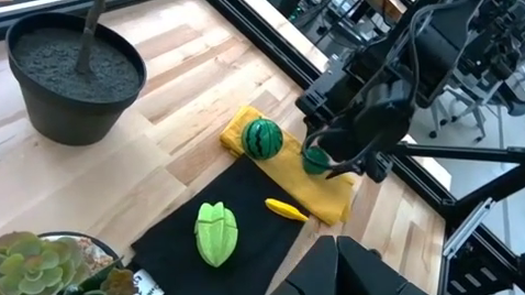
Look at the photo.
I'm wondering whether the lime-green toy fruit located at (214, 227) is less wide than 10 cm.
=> Yes
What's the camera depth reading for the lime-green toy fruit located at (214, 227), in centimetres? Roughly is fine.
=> 42
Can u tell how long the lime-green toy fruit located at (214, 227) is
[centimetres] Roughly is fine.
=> 7
